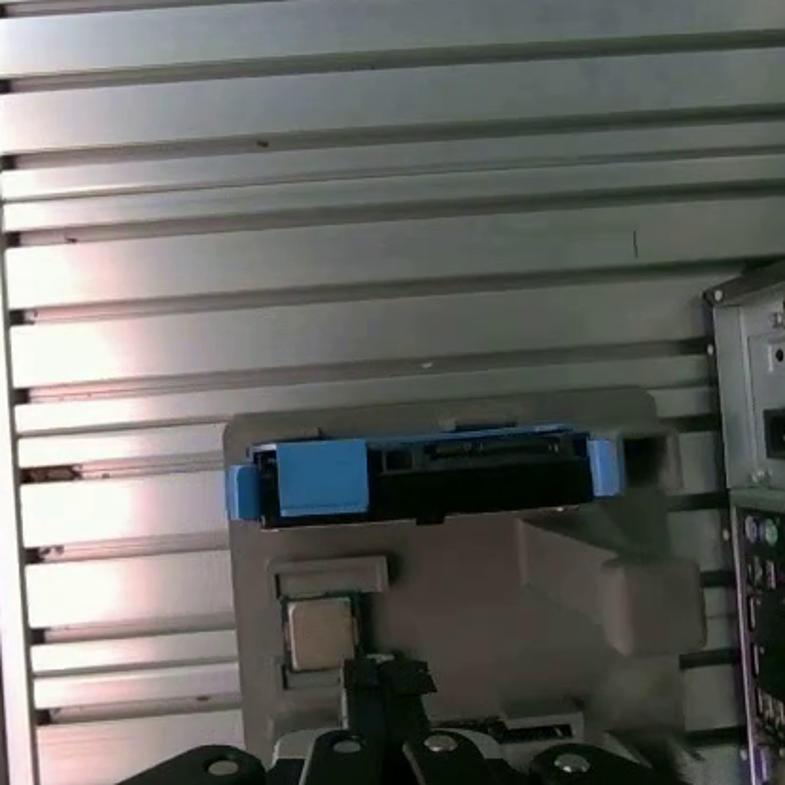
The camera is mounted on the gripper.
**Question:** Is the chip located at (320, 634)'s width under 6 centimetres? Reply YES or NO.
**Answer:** YES

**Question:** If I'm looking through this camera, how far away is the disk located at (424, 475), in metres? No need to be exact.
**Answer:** Maybe 0.22 metres.

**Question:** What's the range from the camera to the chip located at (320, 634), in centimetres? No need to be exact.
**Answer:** Maybe 35 centimetres.

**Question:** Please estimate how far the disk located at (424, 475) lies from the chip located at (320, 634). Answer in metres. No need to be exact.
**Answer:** 0.16 metres

